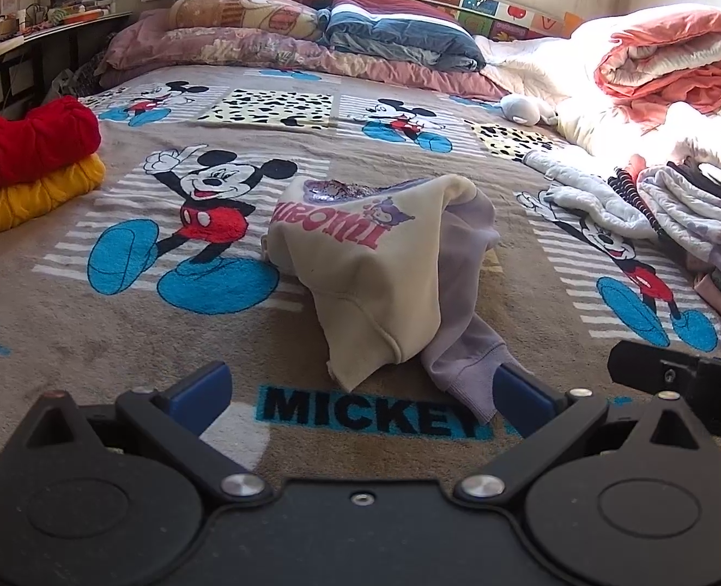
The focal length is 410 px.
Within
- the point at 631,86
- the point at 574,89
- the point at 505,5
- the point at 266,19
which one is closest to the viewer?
the point at 631,86

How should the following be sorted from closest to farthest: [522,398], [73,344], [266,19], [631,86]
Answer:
[522,398] < [73,344] < [631,86] < [266,19]

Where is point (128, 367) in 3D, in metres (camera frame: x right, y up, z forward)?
(-0.180, -0.060, 0.276)

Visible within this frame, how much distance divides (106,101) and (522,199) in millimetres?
985

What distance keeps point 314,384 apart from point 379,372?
0.053 metres

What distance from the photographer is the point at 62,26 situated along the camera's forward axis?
3.212 ft

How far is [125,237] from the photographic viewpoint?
0.394m

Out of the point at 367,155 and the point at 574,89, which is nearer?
the point at 367,155

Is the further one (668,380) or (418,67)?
(418,67)

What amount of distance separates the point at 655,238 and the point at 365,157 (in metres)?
0.531

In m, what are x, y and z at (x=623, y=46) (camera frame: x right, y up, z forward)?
(0.660, 0.606, 0.715)

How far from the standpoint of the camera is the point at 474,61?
118.5cm

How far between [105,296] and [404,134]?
64.5 centimetres

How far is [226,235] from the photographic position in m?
0.418

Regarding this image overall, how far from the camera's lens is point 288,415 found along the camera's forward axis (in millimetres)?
276

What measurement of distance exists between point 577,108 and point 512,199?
0.655m

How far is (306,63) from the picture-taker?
3.789 feet

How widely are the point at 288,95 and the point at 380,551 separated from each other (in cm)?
103.6

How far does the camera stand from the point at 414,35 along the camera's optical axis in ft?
3.833

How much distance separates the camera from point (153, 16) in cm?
117.6

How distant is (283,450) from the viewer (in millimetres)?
254

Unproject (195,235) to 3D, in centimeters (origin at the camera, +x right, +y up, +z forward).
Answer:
(-18.0, 6.1, 41.4)

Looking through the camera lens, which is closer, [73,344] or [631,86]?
[73,344]
